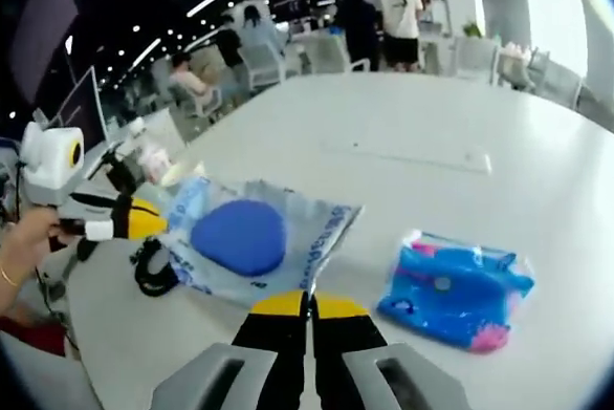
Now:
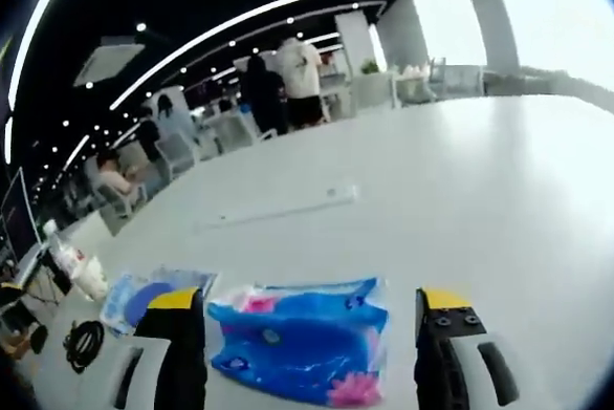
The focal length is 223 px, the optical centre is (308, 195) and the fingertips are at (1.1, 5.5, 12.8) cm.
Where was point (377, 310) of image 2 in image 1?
[528, 279]
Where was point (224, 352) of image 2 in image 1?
[393, 294]
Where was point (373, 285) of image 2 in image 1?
[513, 258]
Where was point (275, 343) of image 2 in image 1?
[444, 290]
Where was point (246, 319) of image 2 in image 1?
[430, 265]
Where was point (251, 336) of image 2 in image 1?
[423, 281]
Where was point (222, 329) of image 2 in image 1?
[396, 272]
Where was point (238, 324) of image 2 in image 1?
[420, 269]
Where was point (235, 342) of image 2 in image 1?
[404, 285]
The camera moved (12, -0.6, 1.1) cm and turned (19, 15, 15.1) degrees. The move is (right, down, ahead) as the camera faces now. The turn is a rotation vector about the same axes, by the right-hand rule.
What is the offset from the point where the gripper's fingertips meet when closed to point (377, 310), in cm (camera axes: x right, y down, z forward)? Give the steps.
Match in image 1: (528, 279)
Lens distortion: too large to triangulate
Depth by eye ≈ 11.1 cm
Right of the camera ≈ 4.0 cm
Down from the camera ≈ 6.6 cm
From the fingertips = (right, down, depth) - fingertips = (4.0, 6.6, 11.1) - (1.1, 5.5, 12.8) = (2.9, 1.1, -1.7) cm
Between the fingers? maybe
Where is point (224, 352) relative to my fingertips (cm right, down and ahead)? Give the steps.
Match in image 1: (393, 294)
Lens distortion: too large to triangulate
Depth by eye ≈ 13.3 cm
Right of the camera ≈ -6.5 cm
Down from the camera ≈ 12.3 cm
From the fingertips = (right, down, depth) - fingertips = (-6.5, 12.3, 13.3) - (1.1, 5.5, 12.8) = (-7.6, 6.8, 0.5) cm
Between the fingers? no
